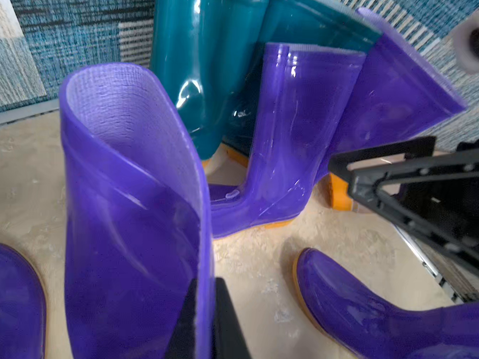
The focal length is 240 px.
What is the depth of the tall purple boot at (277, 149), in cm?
30.6
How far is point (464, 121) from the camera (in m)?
0.43
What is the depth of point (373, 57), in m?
0.30
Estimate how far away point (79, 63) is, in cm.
42.8
